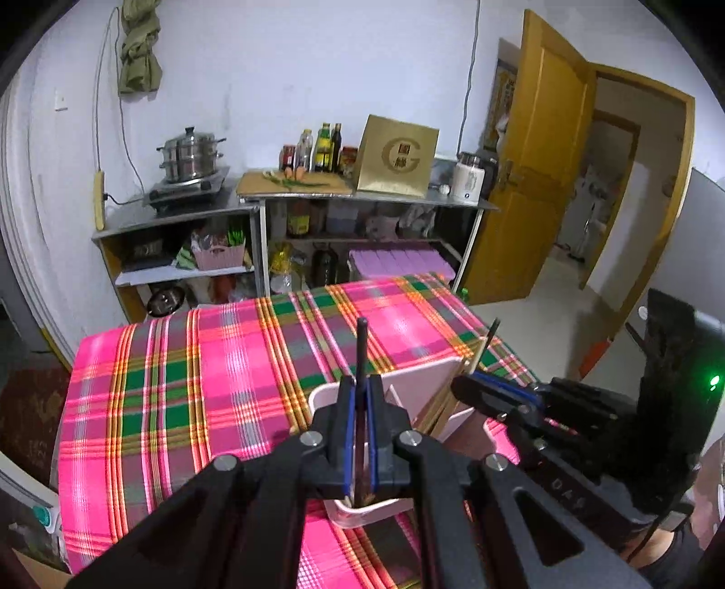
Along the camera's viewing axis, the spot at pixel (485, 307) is 1776 mm out.
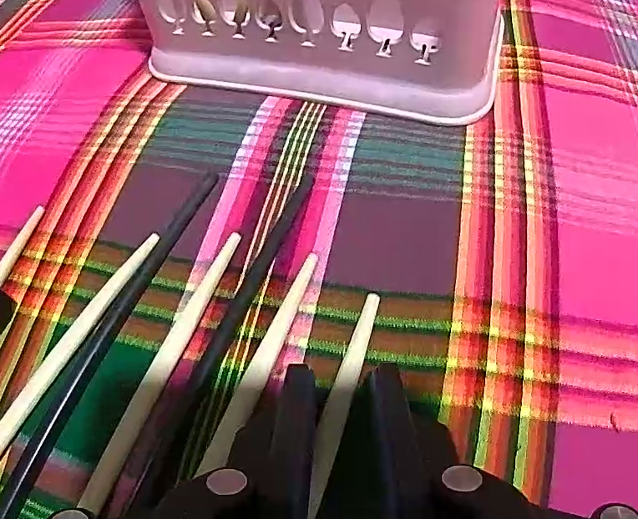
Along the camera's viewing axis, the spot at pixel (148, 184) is 169 mm out.
